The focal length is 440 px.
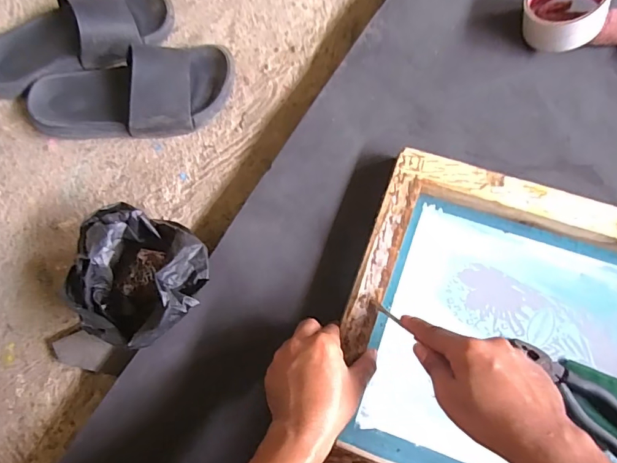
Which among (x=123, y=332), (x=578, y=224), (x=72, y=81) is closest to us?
(x=123, y=332)

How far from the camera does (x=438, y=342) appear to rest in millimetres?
422

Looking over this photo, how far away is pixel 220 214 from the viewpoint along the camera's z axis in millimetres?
586

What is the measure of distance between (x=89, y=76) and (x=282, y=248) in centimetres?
34.3

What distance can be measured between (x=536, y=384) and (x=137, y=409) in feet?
1.333

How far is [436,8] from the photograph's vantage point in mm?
610

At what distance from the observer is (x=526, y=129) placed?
571mm

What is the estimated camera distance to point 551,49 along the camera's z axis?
0.580 m

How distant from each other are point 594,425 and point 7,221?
746 millimetres

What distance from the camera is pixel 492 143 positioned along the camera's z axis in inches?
22.44

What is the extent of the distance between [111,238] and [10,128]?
0.280 meters

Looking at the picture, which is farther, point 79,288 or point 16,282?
point 16,282

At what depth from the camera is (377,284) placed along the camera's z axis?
1.643 feet

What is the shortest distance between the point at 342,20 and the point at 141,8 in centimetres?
27.5

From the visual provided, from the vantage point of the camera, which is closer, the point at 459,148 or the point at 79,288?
the point at 79,288

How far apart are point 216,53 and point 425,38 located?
0.267 m

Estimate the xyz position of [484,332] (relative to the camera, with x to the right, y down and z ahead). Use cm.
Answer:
(19.7, 11.6, 52.1)

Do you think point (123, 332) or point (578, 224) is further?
point (578, 224)

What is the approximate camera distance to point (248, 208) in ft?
1.781

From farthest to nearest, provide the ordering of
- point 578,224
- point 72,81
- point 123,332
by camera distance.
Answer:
point 72,81, point 578,224, point 123,332

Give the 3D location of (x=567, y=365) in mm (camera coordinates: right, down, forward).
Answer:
(279, 148, 508)

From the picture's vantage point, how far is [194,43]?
0.635 meters

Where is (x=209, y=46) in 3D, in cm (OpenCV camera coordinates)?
(-13.5, -24.5, 60.7)
